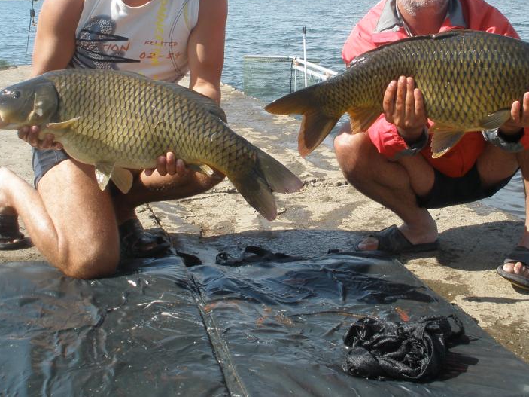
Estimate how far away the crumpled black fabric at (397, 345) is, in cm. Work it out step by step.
Edges: (343, 343), (467, 340)
Actual size: about 36.8 cm
Size in pixels = sqrt((467 - 343)^2 + (343 - 340)^2) = 124 px
Focal length: about 700 px
Depth = focal length * actual size / size in pixels = 700 * 36.8 / 124 = 207.7 cm
